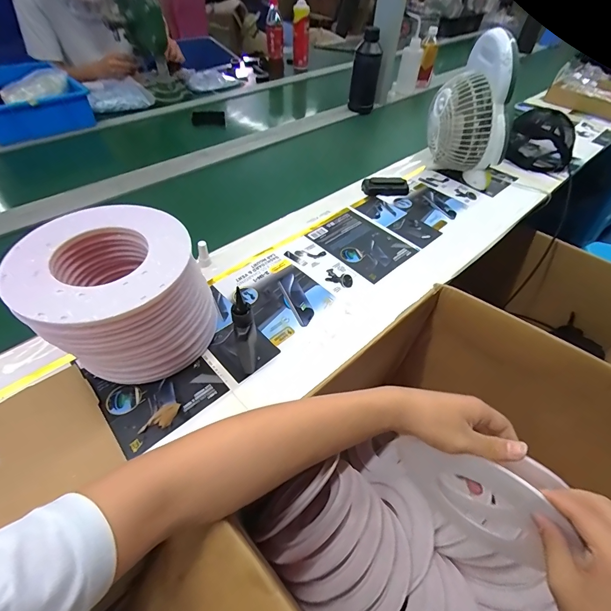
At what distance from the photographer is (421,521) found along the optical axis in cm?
57.5

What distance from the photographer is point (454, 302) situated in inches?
20.86

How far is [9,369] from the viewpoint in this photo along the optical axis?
49.4cm

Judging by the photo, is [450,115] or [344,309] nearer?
[344,309]

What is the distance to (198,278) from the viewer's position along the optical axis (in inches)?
18.02

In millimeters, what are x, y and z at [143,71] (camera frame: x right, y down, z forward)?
(-474, -685, 1006)

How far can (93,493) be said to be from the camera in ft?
0.914

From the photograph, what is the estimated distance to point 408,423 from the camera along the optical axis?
0.360 metres

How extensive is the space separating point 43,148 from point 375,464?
4.310ft

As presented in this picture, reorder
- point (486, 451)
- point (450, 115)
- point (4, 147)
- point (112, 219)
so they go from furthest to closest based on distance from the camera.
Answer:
point (4, 147) > point (450, 115) > point (112, 219) > point (486, 451)

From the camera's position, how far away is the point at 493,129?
71.6 centimetres

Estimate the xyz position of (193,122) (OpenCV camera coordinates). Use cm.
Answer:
(-33.3, -54.6, 102.5)

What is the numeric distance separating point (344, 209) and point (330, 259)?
0.163 m

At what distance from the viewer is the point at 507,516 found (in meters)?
0.557

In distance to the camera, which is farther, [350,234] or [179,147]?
[179,147]

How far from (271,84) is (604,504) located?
1406 mm

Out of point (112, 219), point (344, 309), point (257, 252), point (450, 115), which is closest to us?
point (112, 219)

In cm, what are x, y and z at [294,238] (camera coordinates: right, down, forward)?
(-2.3, -13.4, 69.1)

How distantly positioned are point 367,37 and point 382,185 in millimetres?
486

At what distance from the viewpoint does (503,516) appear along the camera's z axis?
558 millimetres

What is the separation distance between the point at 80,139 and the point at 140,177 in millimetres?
438

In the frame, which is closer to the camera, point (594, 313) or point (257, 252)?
point (257, 252)

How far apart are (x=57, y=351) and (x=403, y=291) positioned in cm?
55.5
